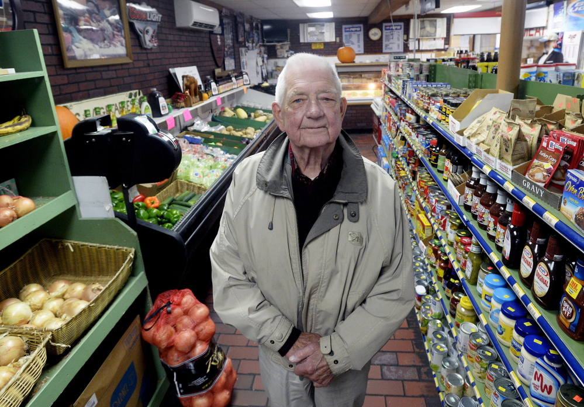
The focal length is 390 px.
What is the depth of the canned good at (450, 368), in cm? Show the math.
Endpoints: (453, 358), (443, 385)
Real span: about 19.9 cm
Span in the image = sqrt((453 - 443)^2 + (385 - 358)^2) = 29 px
Distance from the camera = focal length * real span / span in the image = 390 * 19.9 / 29 = 267.6 cm
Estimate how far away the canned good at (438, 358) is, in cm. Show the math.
Endpoints: (439, 343), (438, 371)
Real span: about 20.4 cm
Span in the image = sqrt((439 - 438)^2 + (371 - 343)^2) = 28 px
Distance from the camera = focal length * real span / span in the image = 390 * 20.4 / 28 = 284.1 cm
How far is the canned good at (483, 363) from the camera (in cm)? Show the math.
Endpoints: (491, 347), (474, 377)
Real span: about 19.6 cm
Span in the image = sqrt((491 - 474)^2 + (377 - 347)^2) = 34 px
Distance from the camera = focal length * real span / span in the image = 390 * 19.6 / 34 = 224.8 cm
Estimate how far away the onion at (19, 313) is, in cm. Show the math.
Endpoints: (2, 314), (32, 313)
Real span: about 15.4 cm
Span in the image = sqrt((32 - 2)^2 + (314 - 313)^2) = 30 px
Distance from the camera = focal length * real span / span in the image = 390 * 15.4 / 30 = 200.2 cm
